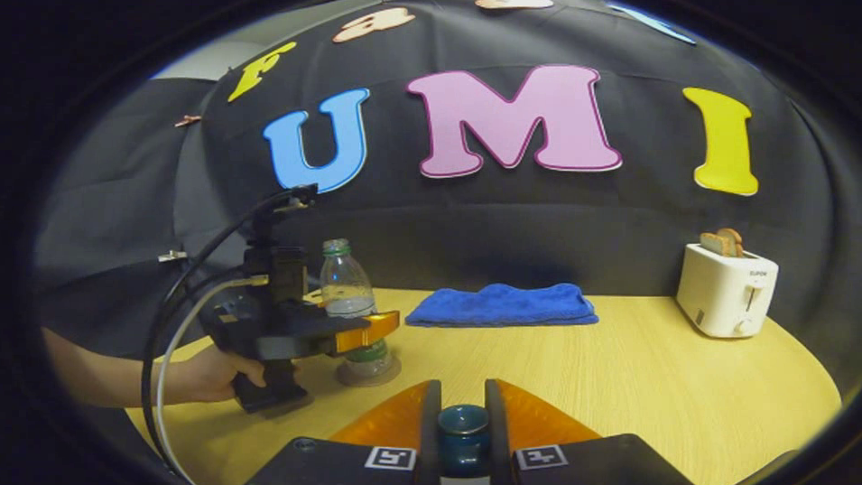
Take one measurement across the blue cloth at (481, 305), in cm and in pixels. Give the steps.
Actual size ≈ 35.1 cm
Endpoints: (419, 305), (591, 305)
Size in the image = 591 - 419 = 172 px
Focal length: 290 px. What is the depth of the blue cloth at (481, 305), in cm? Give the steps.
Depth = focal length · actual size / size in the image = 290 · 35.1 / 172 = 59.2 cm
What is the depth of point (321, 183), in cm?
61.7
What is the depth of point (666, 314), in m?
0.474
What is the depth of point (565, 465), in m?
0.061
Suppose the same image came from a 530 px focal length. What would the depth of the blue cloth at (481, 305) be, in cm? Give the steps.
Depth = focal length · actual size / size in the image = 530 · 35.1 / 172 = 108.2 cm
